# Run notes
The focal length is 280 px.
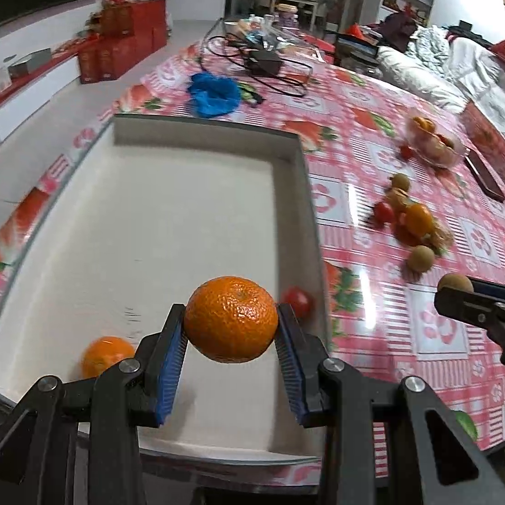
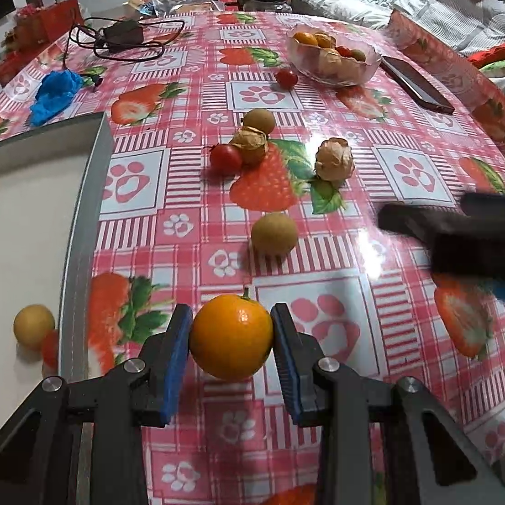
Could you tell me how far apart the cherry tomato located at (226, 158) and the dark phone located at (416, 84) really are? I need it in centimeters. 35.5 centimetres.
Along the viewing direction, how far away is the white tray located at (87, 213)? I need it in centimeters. 16.0 centimetres.
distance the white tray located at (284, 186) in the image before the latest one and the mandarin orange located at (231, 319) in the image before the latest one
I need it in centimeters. 20.1 centimetres.
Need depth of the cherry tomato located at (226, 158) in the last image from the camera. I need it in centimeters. 19.1 centimetres.
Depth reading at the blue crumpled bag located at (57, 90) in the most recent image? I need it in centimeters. 28.2 centimetres.
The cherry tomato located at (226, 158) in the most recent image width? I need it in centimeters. 2.3 centimetres.
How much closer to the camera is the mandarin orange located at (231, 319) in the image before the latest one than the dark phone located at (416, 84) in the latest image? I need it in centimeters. 20.8 centimetres.
